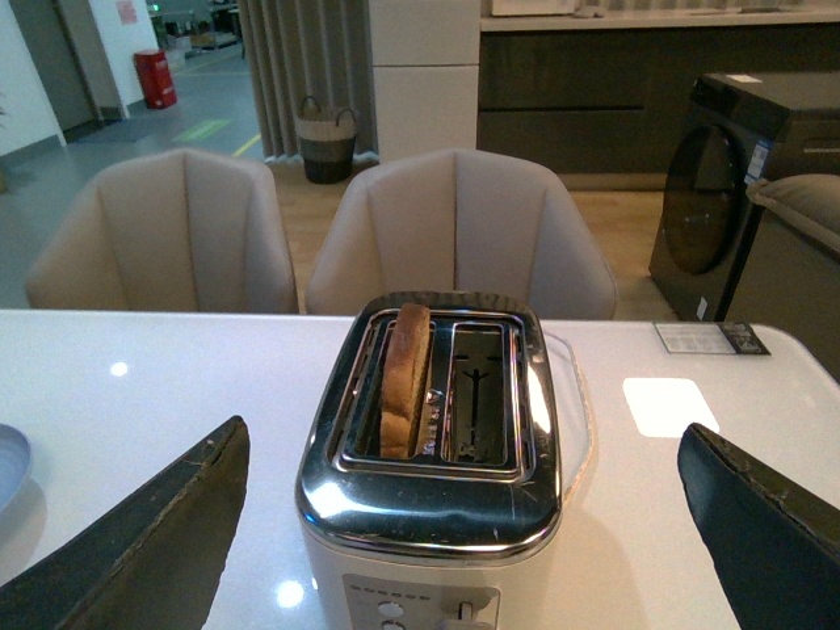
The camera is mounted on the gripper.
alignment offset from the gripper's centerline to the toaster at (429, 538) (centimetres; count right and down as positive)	-0.3, +15.1
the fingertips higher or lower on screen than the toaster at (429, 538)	higher
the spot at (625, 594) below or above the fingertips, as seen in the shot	below
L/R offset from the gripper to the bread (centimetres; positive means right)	-2.0
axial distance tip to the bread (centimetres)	16.7
